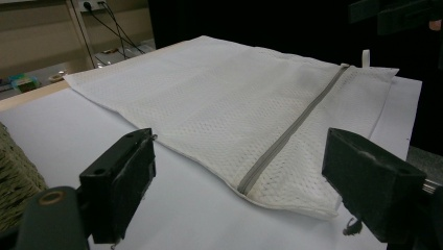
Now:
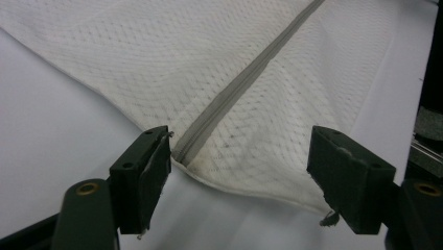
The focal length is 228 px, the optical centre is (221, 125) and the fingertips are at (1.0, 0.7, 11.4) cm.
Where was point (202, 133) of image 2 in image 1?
[253, 177]
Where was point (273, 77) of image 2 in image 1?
[293, 145]
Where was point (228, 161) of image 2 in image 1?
[270, 191]
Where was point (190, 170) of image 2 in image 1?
[248, 197]
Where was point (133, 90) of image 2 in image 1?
[212, 157]
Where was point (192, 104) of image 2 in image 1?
[246, 162]
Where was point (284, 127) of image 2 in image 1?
[303, 173]
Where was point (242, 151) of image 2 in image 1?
[277, 185]
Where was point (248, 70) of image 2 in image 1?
[277, 142]
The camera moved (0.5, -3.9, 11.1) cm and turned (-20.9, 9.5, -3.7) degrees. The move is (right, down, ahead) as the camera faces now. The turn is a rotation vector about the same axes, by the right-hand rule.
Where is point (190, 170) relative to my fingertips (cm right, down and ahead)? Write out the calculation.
Same point in image 1: (248, 197)
Lens distortion: small
Corrected for the turn = (248, 197) rotated by (20.9, -9.5, 3.7) degrees = (207, 112)
Disparity in y = 112 - 170 = -58 px
Pixels from centre = 112 - 125 = -13 px
Depth = (focal length · move down - pixels from centre · move ahead) / disparity = (228 · (-3.9) - (-13) · 11.1) / (-58) = (-889.2 - (-144.3)) / (-58) = -744.9 / (-58) = 12.8 cm
Right of the camera = (x - centre x) · depth / focal length = (190 - 221) · 12.8 / 228 = -1.7 cm
Down from the camera = (y - centre y) · depth / focal length = (170 - 125) · 12.8 / 228 = 2.5 cm
From the fingertips = (right, down, depth) - fingertips = (-1.7, 2.5, 12.8) - (1.0, 0.7, 11.4) = (-2.7, 1.8, 1.4) cm
Between the fingers? no
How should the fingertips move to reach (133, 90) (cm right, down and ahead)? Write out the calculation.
Same point in image 1: (212, 157)
Lens distortion: small
Corrected for the turn = (212, 157) rotated by (20.9, -9.5, 3.7) degrees = (173, 70)
Disparity in x = 173 - 133 = 40 px
Pixels from centre = 173 - 221 = -48 px
Depth = (focal length · move right - pixels from centre · move ahead) / disparity = (228 · 0.5 - (-48) · 11.1) / 40 = (114 - (-532.8)) / 40 = 646.8 / 40 = 16.2 cm
Right of the camera = (x - centre x) · depth / focal length = (133 - 221) · 16.2 / 228 = -6.3 cm
Down from the camera = (y - centre y) · depth / focal length = (90 - 125) · 16.2 / 228 = -2.5 cm
From the fingertips = (right, down, depth) - fingertips = (-6.3, -2.5, 16.2) - (1.0, 0.7, 11.4) = (-7.3, -3.2, 4.8) cm
Between the fingers? no
